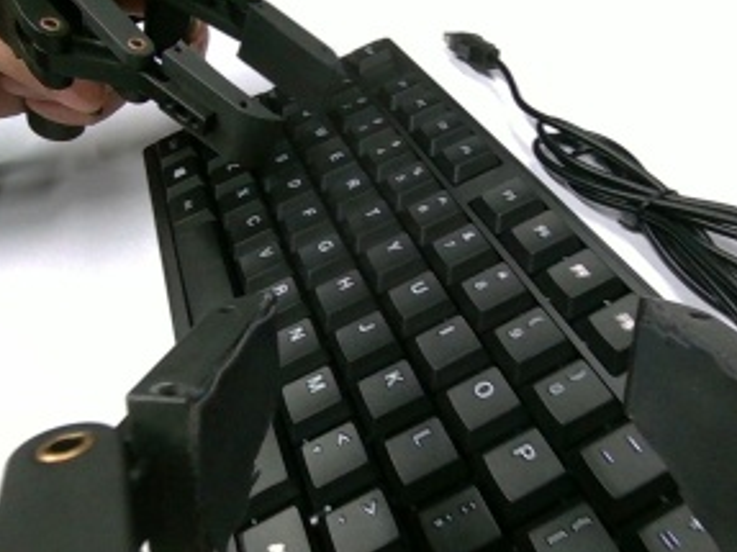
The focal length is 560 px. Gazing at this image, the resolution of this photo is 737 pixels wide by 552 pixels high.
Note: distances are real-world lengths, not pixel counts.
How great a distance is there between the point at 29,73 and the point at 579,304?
202mm

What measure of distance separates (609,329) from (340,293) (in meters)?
0.077

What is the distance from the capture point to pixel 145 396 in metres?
0.065

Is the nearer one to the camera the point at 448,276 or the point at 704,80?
the point at 448,276

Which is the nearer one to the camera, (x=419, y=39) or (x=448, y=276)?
(x=448, y=276)

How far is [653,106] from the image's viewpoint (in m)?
0.221

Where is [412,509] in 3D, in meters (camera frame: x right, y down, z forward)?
(0.010, 0.053, 0.125)

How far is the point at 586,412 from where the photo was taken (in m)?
0.125

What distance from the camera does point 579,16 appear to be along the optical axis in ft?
0.917

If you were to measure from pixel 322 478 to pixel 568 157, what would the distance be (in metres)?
0.136

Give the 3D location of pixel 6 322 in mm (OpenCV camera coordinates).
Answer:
(-143, 18, 228)

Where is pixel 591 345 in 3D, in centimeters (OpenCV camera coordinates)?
(5.7, 1.8, 13.9)

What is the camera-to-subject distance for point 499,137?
0.762 feet

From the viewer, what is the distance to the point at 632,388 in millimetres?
93

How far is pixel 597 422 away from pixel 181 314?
0.133 meters

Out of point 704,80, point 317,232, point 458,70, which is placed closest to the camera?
point 317,232

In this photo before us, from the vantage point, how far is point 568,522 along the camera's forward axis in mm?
111

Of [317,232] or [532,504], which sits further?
[317,232]

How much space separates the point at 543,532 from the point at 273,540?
0.060m

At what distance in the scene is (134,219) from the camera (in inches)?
9.93

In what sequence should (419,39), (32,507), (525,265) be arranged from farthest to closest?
(419,39) > (525,265) > (32,507)

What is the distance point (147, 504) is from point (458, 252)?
11.8 centimetres

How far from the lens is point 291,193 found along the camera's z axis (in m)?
0.208
